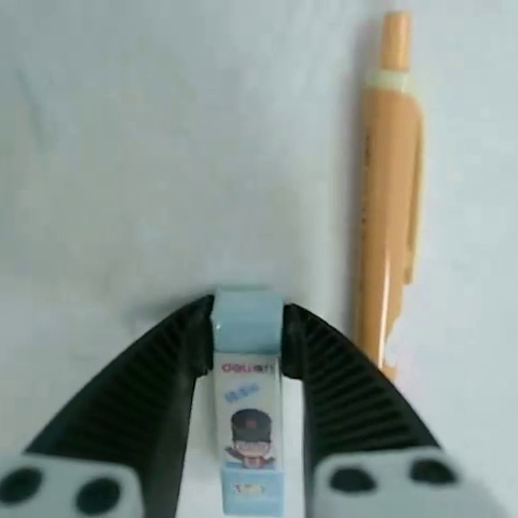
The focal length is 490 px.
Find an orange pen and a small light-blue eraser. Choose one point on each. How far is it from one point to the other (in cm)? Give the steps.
Orange pen: at (387, 194), depth ≈ 13.7 cm
Small light-blue eraser: at (247, 416), depth ≈ 13.8 cm
Offset across the image ≈ 7.4 cm
Depth offset = 13.8 - 13.7 = 0.1 cm
Distance = sqrt(offset across the image^2 + depth offset^2) = sqrt(7.4^2 + 0.1^2) = 7.4 cm
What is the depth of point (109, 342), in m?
0.151
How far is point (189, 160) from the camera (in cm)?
13.1
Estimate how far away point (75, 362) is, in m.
0.153
